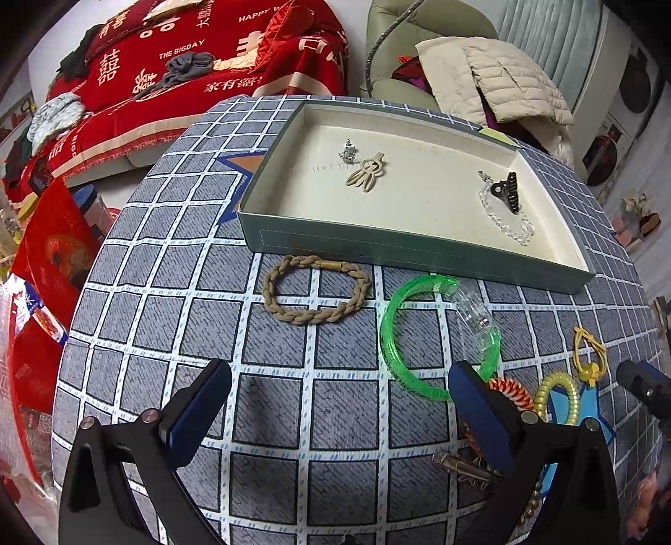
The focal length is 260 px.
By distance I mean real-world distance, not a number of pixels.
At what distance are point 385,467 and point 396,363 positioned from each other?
5.6 cm

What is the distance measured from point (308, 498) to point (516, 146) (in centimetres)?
55.5

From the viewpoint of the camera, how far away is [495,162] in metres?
0.276

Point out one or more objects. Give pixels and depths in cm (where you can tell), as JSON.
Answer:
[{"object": "checked tablecloth", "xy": [344, 419], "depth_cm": 11.7}, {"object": "clear bead bracelet", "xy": [507, 218]}, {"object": "tan braided band", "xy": [314, 289]}, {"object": "grey-green tray", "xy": [419, 255], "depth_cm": 15.2}, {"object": "beige hair clip", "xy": [367, 172], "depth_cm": 21.1}, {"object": "yellow coil hair tie", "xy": [560, 398]}]

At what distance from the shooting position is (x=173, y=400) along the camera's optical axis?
7.0cm

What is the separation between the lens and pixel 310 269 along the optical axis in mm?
161

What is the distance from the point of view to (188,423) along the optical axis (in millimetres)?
66

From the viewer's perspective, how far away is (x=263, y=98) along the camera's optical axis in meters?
0.324

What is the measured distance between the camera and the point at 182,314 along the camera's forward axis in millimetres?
137

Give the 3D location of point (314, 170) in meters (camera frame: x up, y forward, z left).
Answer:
(0.104, 0.214, 0.022)

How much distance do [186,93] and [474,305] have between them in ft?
3.765

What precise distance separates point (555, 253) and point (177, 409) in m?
0.315

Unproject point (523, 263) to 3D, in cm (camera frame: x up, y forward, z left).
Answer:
(1.6, 14.5, -12.7)

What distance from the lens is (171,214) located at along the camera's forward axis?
7.06 inches

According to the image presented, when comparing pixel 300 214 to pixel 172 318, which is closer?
pixel 172 318

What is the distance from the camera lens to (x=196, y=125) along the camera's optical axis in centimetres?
26.4

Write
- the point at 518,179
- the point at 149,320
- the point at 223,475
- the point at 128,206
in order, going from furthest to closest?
the point at 518,179 > the point at 128,206 > the point at 149,320 > the point at 223,475
